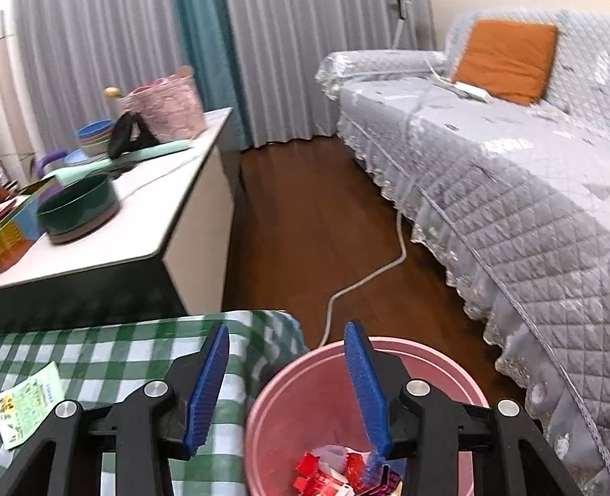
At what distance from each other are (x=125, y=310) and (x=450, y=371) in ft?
1.314

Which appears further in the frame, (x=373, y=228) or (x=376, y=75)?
(x=376, y=75)

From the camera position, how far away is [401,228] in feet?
3.459

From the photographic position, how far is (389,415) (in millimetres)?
71

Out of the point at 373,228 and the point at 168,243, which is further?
the point at 373,228

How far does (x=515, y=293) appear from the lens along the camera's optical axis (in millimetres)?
455

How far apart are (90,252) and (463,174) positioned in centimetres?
66.1

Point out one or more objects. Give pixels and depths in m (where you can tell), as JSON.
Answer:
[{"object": "white cable", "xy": [369, 277]}, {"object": "packet", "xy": [29, 399]}, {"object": "wooden floor", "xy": [312, 224], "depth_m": 1.167}, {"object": "pink bin", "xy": [465, 481], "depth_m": 0.218}, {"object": "grey quilted sofa", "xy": [543, 183], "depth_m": 0.361}]

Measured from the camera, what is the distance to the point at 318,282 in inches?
35.23

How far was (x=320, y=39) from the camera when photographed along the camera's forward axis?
5.725ft

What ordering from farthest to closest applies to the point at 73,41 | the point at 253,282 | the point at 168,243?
the point at 73,41 > the point at 253,282 > the point at 168,243

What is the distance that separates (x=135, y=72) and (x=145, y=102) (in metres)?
1.408

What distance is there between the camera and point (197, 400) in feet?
0.237

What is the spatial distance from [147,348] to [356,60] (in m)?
1.581

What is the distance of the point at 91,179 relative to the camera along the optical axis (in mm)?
448

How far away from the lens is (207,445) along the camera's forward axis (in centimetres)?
22.8

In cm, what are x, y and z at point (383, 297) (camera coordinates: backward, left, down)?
(-80.7, -20.8, 13.0)

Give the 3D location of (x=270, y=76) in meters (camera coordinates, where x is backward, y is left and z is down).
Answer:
(-1.858, 0.216, -1.130)
